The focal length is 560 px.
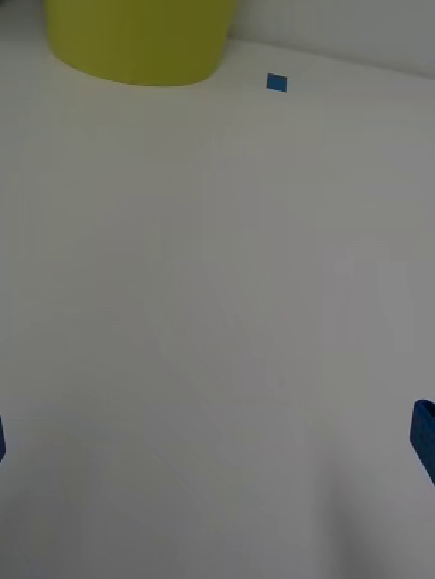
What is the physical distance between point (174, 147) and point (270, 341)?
0.181 m

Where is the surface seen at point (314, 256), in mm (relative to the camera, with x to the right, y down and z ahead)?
(55, -19, 319)

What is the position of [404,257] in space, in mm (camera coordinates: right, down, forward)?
(112, -19, 335)

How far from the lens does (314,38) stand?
585 millimetres

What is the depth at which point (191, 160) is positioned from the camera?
1.229ft

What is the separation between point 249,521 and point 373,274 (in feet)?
0.554

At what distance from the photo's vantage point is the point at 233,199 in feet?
1.141

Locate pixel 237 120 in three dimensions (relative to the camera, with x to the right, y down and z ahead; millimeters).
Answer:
(16, -134, 435)

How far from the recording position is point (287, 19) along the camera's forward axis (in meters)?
0.573

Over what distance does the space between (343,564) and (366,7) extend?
545 mm

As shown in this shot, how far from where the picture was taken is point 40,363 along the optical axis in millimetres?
229

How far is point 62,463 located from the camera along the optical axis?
0.199m

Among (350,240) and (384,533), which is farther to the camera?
(350,240)

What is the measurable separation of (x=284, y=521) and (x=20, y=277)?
6.29 inches

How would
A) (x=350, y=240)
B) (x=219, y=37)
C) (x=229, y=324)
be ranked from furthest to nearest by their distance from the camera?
(x=219, y=37), (x=350, y=240), (x=229, y=324)

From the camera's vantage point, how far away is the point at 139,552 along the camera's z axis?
0.182 m

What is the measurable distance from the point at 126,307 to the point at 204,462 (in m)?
0.085

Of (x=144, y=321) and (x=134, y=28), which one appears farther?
(x=134, y=28)

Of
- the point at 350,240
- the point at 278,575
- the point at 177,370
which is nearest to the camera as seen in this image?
the point at 278,575

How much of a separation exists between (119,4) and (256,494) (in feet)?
1.190

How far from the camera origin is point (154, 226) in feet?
1.024

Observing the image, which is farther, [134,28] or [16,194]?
[134,28]

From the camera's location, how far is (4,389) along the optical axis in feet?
0.711
